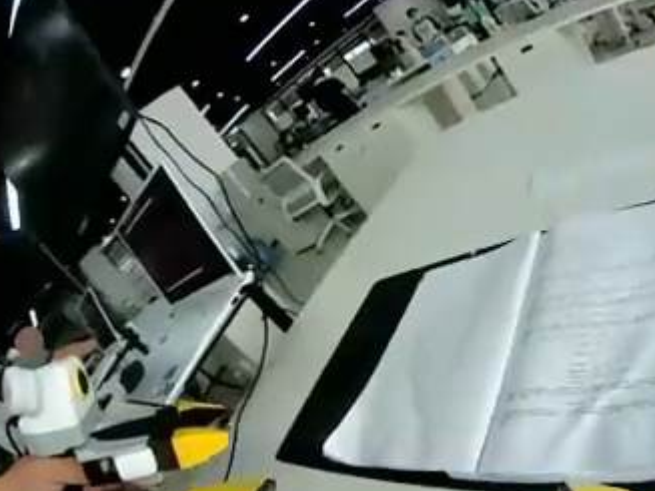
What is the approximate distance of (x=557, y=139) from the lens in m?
0.656

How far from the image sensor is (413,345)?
46.4 centimetres

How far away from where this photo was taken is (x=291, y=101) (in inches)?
215.84

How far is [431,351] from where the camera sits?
43.0 centimetres

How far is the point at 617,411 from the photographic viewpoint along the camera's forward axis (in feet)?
0.706

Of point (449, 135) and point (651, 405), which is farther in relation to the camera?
point (449, 135)

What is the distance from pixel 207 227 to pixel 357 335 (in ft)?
0.990

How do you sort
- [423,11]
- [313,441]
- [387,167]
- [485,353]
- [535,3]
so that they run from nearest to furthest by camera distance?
[485,353], [313,441], [387,167], [535,3], [423,11]

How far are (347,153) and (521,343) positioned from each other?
2.795 m

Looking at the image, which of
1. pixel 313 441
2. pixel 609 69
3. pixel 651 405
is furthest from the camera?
pixel 609 69

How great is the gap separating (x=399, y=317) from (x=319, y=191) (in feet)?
9.427

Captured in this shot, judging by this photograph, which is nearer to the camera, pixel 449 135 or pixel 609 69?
pixel 609 69

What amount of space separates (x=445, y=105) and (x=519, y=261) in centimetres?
310.9

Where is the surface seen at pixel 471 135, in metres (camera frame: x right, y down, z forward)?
(0.352, -0.287, 1.001)

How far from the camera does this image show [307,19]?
17.477ft

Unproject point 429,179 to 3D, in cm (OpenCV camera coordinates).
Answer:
(22.8, -15.4, 93.7)

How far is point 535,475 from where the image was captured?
0.744 ft

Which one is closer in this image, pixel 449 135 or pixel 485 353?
pixel 485 353

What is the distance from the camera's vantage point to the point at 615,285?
305 mm

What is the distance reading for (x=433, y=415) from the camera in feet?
1.141

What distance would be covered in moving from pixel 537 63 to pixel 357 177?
4.961ft

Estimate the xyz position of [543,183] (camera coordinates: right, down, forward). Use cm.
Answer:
(31.4, -10.0, 56.4)

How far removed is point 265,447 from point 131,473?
0.887ft
